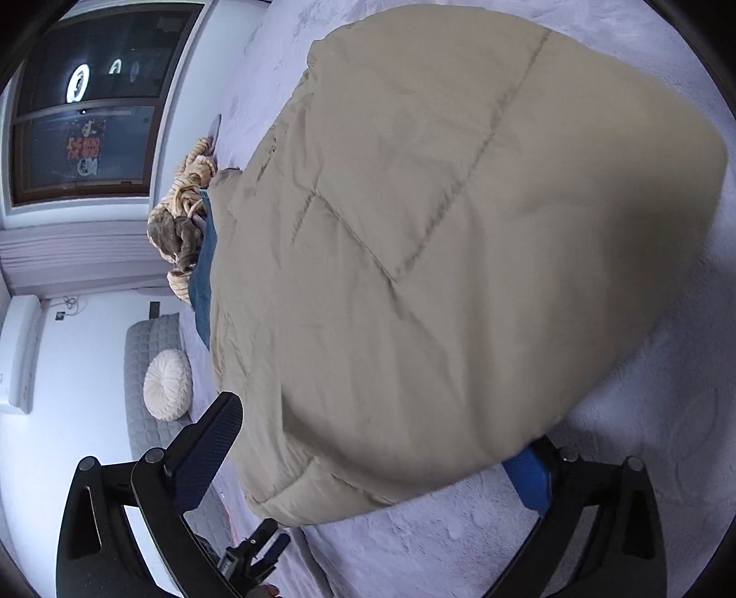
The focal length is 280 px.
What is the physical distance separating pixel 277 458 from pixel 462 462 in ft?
0.37

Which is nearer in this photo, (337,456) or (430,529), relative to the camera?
(337,456)

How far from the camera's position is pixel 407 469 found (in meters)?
0.08

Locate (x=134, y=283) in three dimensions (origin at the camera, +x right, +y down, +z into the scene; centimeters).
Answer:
(-178.3, -23.7, 170.5)

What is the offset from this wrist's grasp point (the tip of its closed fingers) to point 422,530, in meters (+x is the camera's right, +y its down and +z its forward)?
(0.036, 0.095, 0.003)

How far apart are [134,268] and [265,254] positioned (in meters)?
2.23

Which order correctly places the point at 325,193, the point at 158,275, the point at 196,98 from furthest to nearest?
1. the point at 158,275
2. the point at 196,98
3. the point at 325,193

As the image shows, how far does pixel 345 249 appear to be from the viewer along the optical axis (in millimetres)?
85

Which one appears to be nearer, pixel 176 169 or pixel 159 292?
pixel 176 169

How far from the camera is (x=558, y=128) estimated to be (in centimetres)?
3.7

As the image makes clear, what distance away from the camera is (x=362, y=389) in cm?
8.3

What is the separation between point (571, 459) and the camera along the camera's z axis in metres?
0.06

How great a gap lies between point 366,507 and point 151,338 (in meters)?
1.84

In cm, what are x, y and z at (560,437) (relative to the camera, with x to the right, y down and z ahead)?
(7.8, 4.8, 8.2)

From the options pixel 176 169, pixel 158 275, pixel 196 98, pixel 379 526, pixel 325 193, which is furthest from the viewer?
pixel 158 275

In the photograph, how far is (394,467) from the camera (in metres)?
0.08

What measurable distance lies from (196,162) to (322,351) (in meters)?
1.07

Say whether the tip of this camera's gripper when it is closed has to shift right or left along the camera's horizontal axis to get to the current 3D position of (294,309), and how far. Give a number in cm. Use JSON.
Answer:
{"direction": "left", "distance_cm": 2.7}

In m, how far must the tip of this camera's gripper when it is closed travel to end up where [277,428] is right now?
0.05

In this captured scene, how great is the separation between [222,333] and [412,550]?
8.68 inches

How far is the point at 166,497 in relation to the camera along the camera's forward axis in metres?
0.05

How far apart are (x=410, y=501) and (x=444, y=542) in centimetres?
3.5

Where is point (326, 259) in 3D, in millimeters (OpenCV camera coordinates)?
(-11, -18, 92)

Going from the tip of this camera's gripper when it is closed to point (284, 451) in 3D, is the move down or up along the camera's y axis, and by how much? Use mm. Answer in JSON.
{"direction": "down", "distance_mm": 34}

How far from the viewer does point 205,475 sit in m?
0.07

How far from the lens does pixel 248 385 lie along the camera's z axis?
164mm

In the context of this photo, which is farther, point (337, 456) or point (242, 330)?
point (242, 330)
